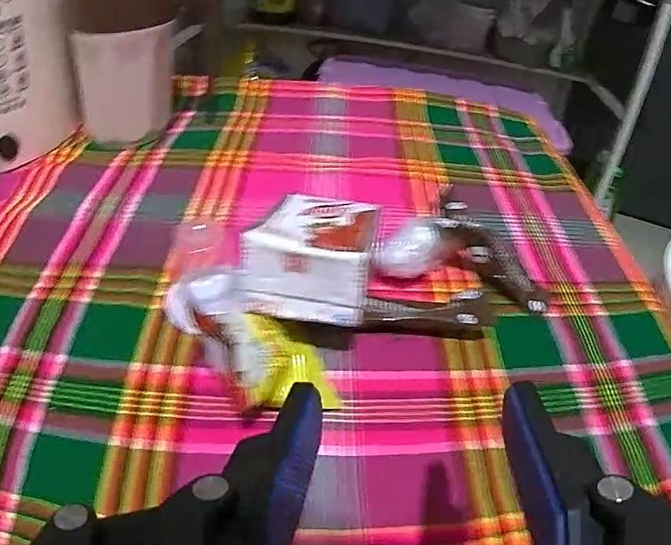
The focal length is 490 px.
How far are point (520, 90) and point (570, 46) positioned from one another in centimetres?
18.4

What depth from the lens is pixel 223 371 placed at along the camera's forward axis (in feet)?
0.66

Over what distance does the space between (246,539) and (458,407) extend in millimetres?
147

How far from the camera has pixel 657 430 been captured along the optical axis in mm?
190

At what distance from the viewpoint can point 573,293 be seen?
26.3 centimetres

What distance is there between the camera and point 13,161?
320 mm

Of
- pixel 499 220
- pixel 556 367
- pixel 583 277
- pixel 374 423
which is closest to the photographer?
pixel 374 423

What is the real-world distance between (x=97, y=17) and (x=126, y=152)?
4.18 inches

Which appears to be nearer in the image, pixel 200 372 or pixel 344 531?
pixel 344 531

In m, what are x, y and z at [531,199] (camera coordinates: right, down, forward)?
(0.143, -0.054, 0.338)

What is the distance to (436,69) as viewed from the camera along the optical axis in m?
1.13

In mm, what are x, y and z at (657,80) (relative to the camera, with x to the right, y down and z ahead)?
(845, -522, 1029)

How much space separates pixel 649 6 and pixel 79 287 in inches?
56.03

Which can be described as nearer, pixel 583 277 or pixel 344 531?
pixel 344 531

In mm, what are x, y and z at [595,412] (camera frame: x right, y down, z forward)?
(120, 67, 200)

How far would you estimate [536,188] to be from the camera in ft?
1.15

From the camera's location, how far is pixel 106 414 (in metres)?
0.18

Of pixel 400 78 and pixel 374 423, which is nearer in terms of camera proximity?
pixel 374 423

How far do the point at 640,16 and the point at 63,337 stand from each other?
4.659 ft

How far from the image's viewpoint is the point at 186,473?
17.0 cm

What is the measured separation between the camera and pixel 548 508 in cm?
7.1

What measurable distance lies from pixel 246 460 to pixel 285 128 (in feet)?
1.10

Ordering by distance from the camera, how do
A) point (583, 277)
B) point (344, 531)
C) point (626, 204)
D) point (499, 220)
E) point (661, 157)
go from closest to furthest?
point (344, 531) → point (583, 277) → point (499, 220) → point (661, 157) → point (626, 204)
